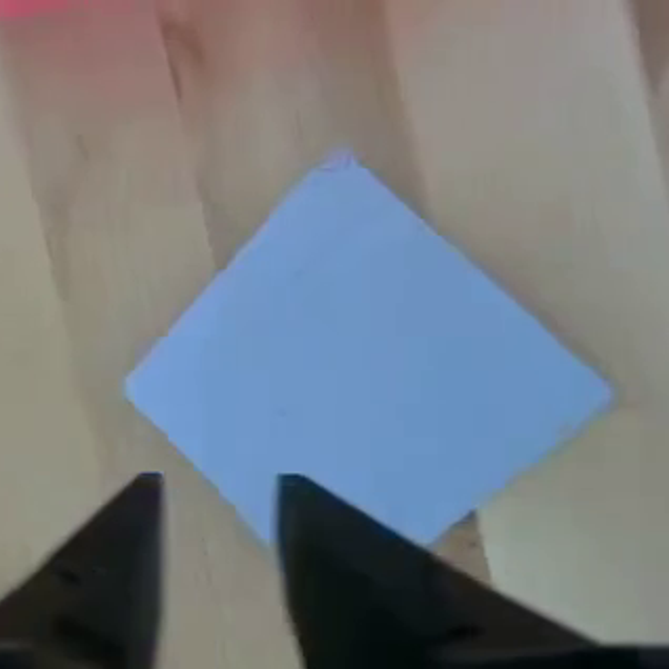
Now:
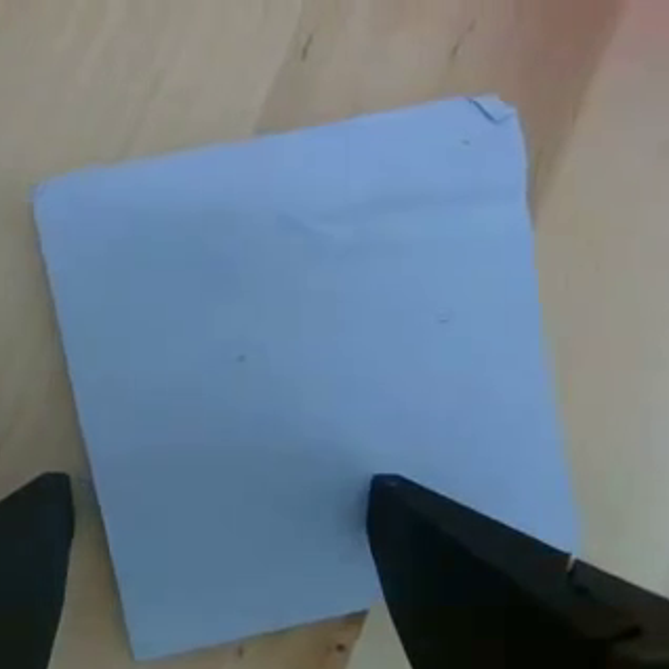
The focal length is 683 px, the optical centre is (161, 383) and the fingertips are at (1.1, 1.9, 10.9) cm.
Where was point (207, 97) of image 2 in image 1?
[179, 266]
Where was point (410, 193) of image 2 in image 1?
[324, 243]
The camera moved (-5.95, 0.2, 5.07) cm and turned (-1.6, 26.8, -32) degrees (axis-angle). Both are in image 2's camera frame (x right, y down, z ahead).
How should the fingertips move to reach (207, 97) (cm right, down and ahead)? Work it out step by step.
Match in image 1: (179, 266)
Lens distortion: small
Without the rotation = (179, 266) rotated by (1.6, -26.8, 32) degrees = (-70, 174)
Disparity in x = -70 - 207 = -277 px
Pixels from centre = -70 - 161 = -231 px
Depth = (focal length * move right - pixels from centre * move ahead) / disparity = (683 * (-5.95) - (-231) * 5.07) / (-277) = (-4063.85 - (-1171.17)) / (-277) = -2892.68 / (-277) = 10.4 cm
Right of the camera = (x - centre x) * depth / focal length = (207 - 161) * 10.4 / 683 = 0.7 cm
Down from the camera = (y - centre y) * depth / focal length = (97 - 383) * 10.4 / 683 = -4.4 cm
Offset = (right, down, depth) - fingertips = (0.7, -4.4, 10.4) - (1.1, 1.9, 10.9) = (-0.4, -6.3, -0.5) cm
Would the fingertips close on that exact spot? no
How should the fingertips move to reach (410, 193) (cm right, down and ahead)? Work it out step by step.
Match in image 1: (324, 243)
Lens distortion: small
Without the rotation = (324, 243) rotated by (1.6, -26.8, 32) degrees = (70, 246)
Disparity in x = 70 - 410 = -340 px
Pixels from centre = 70 - 161 = -91 px
Depth = (focal length * move right - pixels from centre * move ahead) / disparity = (683 * (-5.95) - (-91) * 5.07) / (-340) = (-4063.85 - (-461.37)) / (-340) = -3602.48 / (-340) = 10.6 cm
Right of the camera = (x - centre x) * depth / focal length = (410 - 161) * 10.6 / 683 = 3.9 cm
Down from the camera = (y - centre y) * depth / focal length = (193 - 383) * 10.6 / 683 = -2.9 cm
Offset = (right, down, depth) - fingertips = (3.9, -2.9, 10.6) - (1.1, 1.9, 10.9) = (2.8, -4.8, -0.3) cm
Would the fingertips close on that exact spot? no
